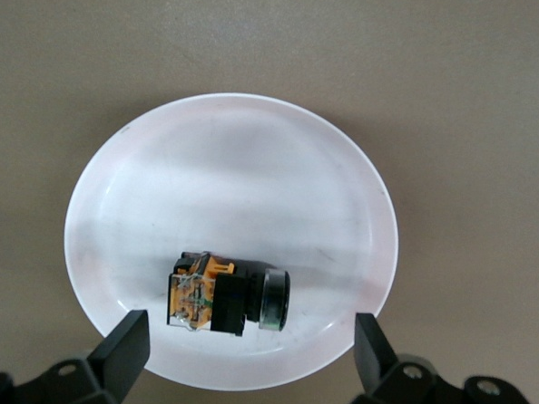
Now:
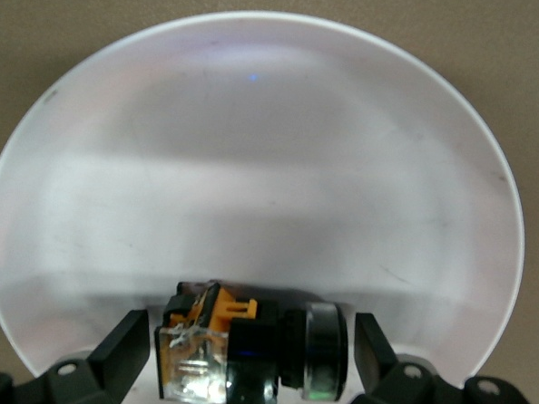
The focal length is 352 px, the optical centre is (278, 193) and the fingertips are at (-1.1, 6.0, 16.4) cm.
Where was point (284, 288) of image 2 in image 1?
[252, 259]
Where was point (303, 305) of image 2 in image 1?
[263, 270]
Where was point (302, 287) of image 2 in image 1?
[264, 259]
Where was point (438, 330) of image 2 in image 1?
[351, 291]
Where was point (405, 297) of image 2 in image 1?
[331, 269]
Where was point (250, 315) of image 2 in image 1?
[229, 272]
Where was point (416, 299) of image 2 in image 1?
[338, 270]
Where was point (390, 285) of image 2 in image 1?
[321, 260]
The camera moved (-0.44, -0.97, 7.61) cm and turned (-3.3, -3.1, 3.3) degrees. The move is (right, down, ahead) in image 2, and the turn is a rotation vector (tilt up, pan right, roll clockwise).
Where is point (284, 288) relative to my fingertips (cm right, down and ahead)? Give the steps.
Same point in image 1: (252, 259)
Lens distortion: small
Corrected for the turn = (252, 259) rotated by (3.3, 3.1, -3.3) degrees = (274, 239)
Disparity in y = 239 − 288 = -49 px
Pixels from centre = 239 − 193 = 46 px
Depth = (focal length × move down − pixels from centre × move ahead) ÷ disparity = (352 × (-0.97) − 46 × 7.61) ÷ (-49) = (-341.44 − 350.06) ÷ (-49) = -691.5 ÷ (-49) = 14.1 cm
Right of the camera = (x − centre x) × depth ÷ focal length = (284 − 278) × 14.1 ÷ 352 = 0.2 cm
Down from the camera = (y − centre y) × depth ÷ focal length = (288 − 193) × 14.1 ÷ 352 = 3.8 cm
From the fingertips = (right, down, depth) − fingertips = (0.2, 3.8, 14.1) − (-1.1, 6.0, 16.4) = (1.3, -2.2, -2.3) cm
Would closing now pinch that exact spot? no
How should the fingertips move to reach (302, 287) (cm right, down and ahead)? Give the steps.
Same point in image 1: (264, 259)
Lens distortion: small
Corrected for the turn = (264, 259) rotated by (3.3, 3.1, -3.3) degrees = (286, 238)
Disparity in y = 238 − 287 = -49 px
Pixels from centre = 238 − 193 = 45 px
Depth = (focal length × move down − pixels from centre × move ahead) ÷ disparity = (352 × (-0.97) − 45 × 7.61) ÷ (-49) = (-341.44 − 342.45) ÷ (-49) = -683.89 ÷ (-49) = 14.0 cm
Right of the camera = (x − centre x) × depth ÷ focal length = (302 − 278) × 14.0 ÷ 352 = 1.0 cm
Down from the camera = (y − centre y) × depth ÷ focal length = (287 − 193) × 14.0 ÷ 352 = 3.7 cm
From the fingertips = (right, down, depth) − fingertips = (1.0, 3.7, 14.0) − (-1.1, 6.0, 16.4) = (2.1, -2.3, -2.4) cm
Would closing now pinch that exact spot? no
